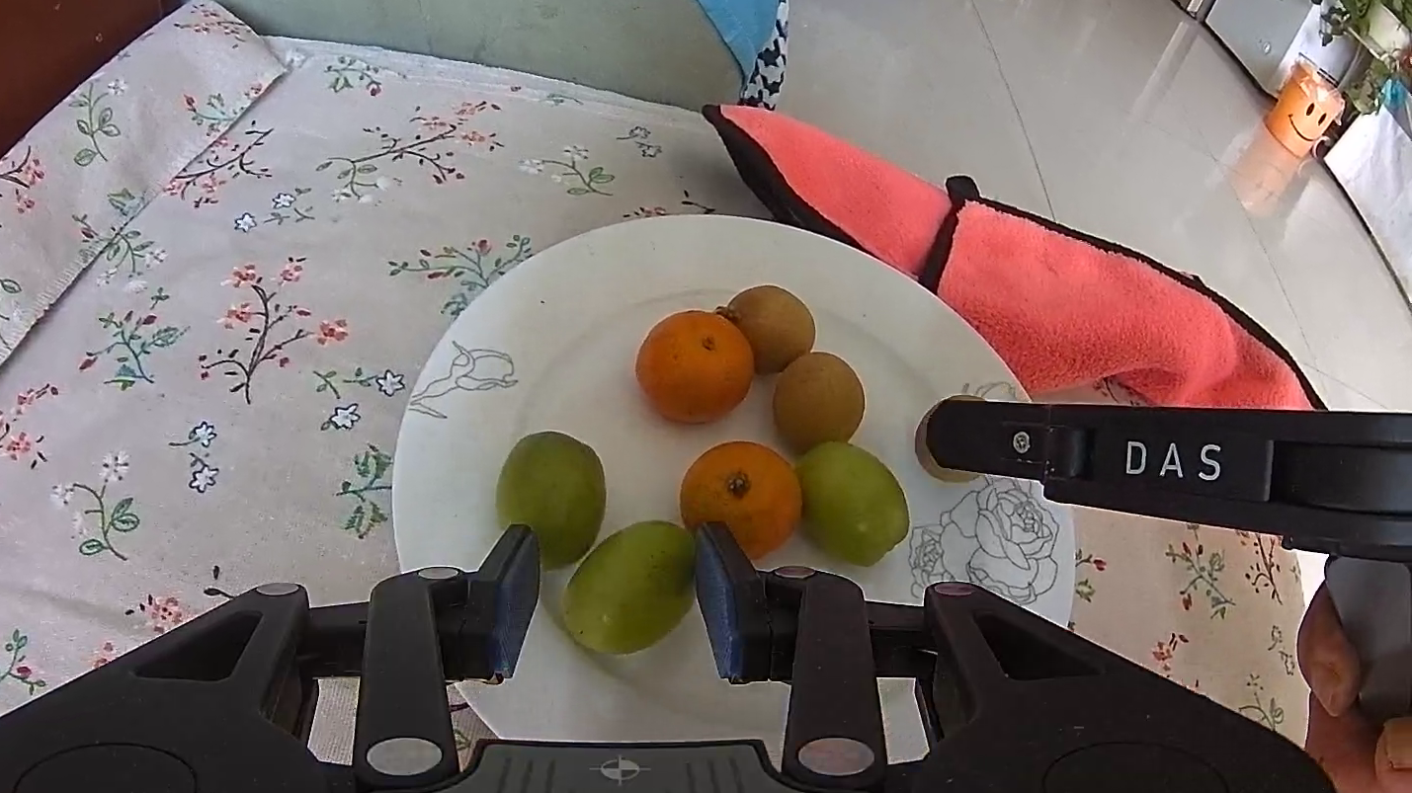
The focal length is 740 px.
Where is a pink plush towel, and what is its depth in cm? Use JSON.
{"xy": [1067, 285], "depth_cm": 25.0}
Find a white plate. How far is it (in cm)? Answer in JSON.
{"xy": [583, 295], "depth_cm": 23.9}
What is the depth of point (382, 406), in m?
0.218
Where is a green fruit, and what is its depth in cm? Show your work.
Location: (629, 601)
Edges: (578, 644), (690, 532)
Span in pixels = √((690 − 578)² + (644 − 532)²) = 158 px
Actual span ≈ 3.8 cm
Distance from the camera = focal length × actual span / span in pixels = 740 × 3.8 / 158 = 17.8 cm
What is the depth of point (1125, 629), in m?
0.199
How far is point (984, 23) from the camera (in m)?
1.313
